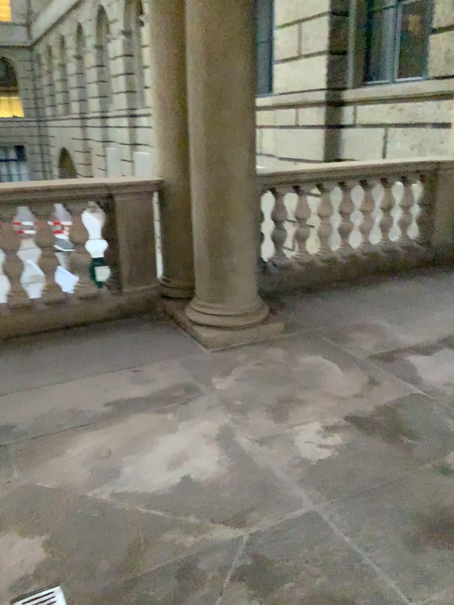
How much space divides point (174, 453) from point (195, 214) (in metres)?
1.55

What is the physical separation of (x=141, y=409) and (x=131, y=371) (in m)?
0.45

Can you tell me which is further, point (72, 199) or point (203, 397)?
point (72, 199)

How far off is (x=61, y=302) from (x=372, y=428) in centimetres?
229

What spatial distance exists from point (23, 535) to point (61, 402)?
0.96 m

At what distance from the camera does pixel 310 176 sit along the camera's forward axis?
444cm

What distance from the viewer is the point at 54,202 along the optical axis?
362 cm

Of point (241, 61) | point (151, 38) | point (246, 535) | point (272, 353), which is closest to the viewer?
point (246, 535)

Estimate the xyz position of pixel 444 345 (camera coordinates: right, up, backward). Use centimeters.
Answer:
(135, -27, -340)

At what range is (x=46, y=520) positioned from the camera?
78.0 inches

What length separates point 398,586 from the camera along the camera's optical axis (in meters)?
1.67

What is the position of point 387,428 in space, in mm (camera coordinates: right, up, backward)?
(743, -579, -2523)

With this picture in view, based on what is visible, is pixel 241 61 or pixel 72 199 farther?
pixel 72 199

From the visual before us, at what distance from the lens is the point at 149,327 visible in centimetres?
377

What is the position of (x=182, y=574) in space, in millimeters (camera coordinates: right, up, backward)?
(-141, -860, -1736)

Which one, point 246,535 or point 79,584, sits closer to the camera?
point 79,584

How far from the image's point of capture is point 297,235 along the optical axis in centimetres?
462

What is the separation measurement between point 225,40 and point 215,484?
2347mm

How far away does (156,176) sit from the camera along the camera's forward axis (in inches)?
154

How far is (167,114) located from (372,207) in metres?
2.13

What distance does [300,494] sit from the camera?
209cm

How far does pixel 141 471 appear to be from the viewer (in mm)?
2248

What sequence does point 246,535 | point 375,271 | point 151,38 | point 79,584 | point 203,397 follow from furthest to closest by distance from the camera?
point 375,271 → point 151,38 → point 203,397 → point 246,535 → point 79,584
